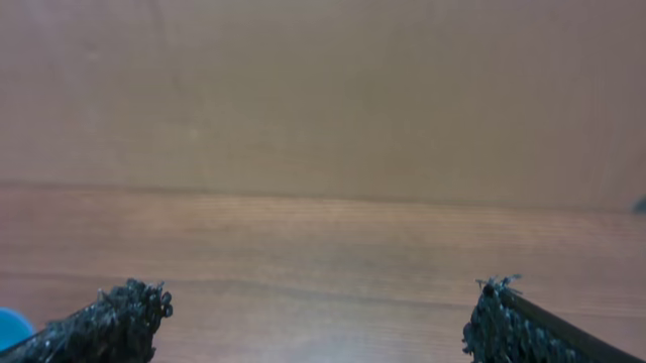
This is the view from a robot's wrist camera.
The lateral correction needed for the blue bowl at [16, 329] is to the left.
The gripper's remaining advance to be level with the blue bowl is 12.6 cm.
